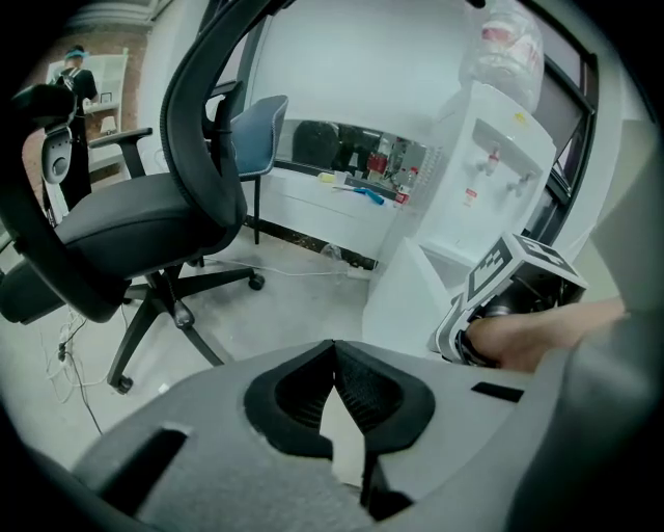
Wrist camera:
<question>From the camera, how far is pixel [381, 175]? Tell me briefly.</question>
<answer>About 44.5 in.</answer>
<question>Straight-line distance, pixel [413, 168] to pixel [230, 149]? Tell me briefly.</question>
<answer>Somewhere around 30.9 in.</answer>
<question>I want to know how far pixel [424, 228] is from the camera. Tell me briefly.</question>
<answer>About 14.4 in.</answer>
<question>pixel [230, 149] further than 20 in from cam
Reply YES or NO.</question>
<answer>NO</answer>
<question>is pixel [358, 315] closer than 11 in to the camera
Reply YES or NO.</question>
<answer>NO</answer>
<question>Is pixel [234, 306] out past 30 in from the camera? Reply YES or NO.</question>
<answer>NO</answer>
